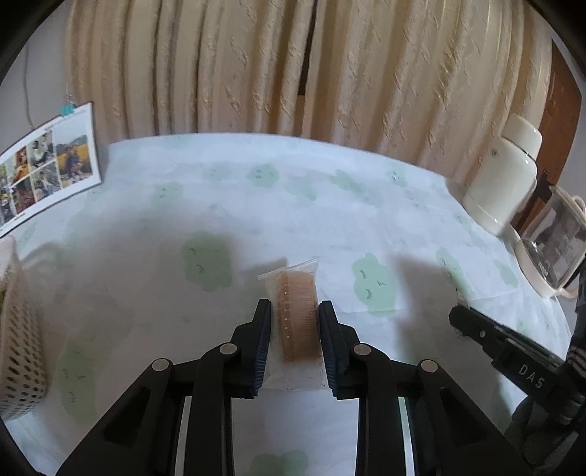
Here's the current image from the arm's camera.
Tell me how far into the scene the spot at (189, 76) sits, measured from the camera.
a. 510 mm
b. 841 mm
a
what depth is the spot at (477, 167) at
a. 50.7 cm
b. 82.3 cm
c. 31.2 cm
b
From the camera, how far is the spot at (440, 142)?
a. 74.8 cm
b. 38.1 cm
a
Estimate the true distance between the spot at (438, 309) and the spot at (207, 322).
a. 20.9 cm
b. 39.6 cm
a
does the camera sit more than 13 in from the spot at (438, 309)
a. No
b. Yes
a
